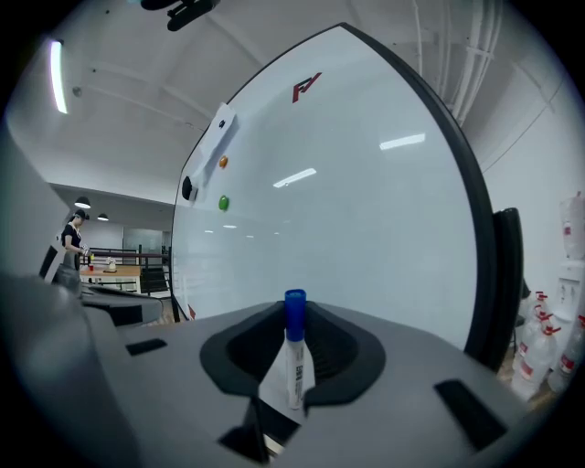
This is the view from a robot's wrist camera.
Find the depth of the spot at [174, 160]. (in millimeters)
2509 mm

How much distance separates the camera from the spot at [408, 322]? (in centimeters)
7.7 cm

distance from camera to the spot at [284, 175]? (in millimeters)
168 mm

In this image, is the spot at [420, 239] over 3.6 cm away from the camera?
yep

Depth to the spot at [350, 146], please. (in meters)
0.119 m

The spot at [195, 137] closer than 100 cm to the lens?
nope

